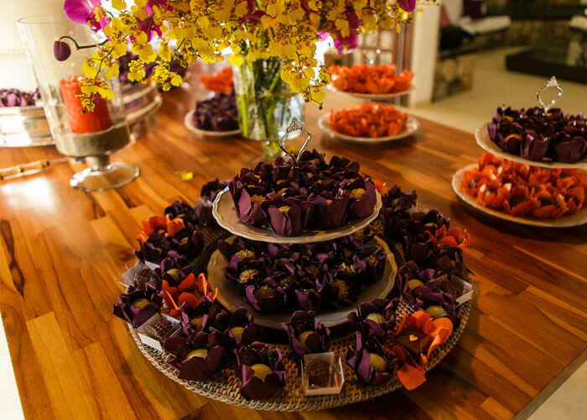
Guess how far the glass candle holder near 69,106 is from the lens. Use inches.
45.0
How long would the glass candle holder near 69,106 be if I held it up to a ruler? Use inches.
13.2
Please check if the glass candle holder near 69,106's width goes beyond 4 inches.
Yes.
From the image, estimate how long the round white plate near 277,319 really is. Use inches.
9.2
